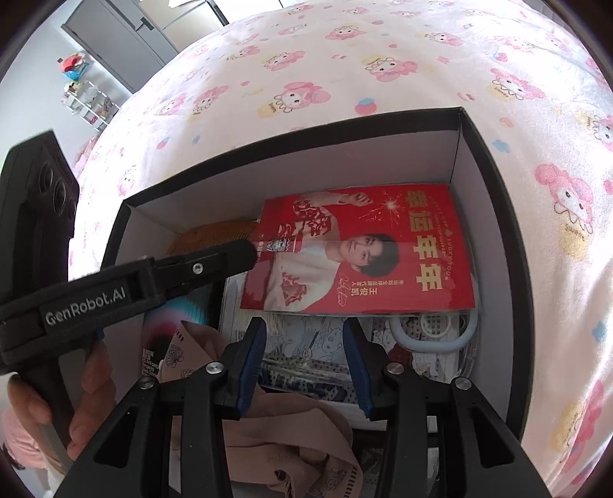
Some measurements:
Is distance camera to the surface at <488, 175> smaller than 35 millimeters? nope
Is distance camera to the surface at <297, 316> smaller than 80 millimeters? nope
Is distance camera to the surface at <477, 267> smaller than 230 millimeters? yep
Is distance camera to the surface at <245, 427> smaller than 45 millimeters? nope
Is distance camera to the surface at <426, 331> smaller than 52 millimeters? nope
